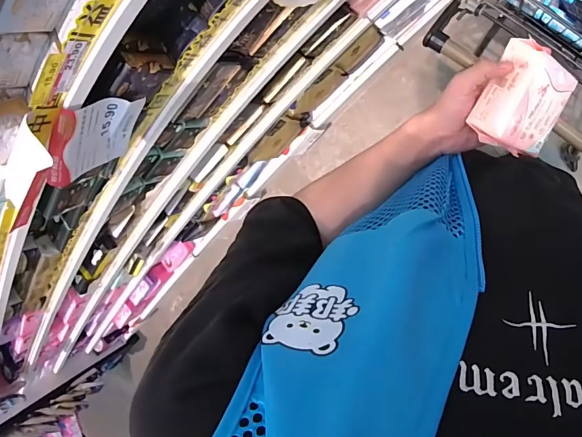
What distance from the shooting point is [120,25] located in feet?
1.56

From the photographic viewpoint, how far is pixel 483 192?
1.177ft

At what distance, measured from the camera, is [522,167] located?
0.40 meters

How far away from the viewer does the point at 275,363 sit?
8.05 inches

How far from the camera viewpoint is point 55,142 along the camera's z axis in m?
0.56

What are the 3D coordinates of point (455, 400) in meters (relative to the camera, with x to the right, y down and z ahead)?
(0.075, 0.093, 0.184)

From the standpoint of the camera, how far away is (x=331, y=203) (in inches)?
16.89

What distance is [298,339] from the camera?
216 millimetres

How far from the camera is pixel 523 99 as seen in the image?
33.6 cm

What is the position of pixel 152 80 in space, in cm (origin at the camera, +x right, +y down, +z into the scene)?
(-23.8, -21.2, 64.1)

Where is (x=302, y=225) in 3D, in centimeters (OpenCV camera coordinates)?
(1.0, 0.7, 39.1)

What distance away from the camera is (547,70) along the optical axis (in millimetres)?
327
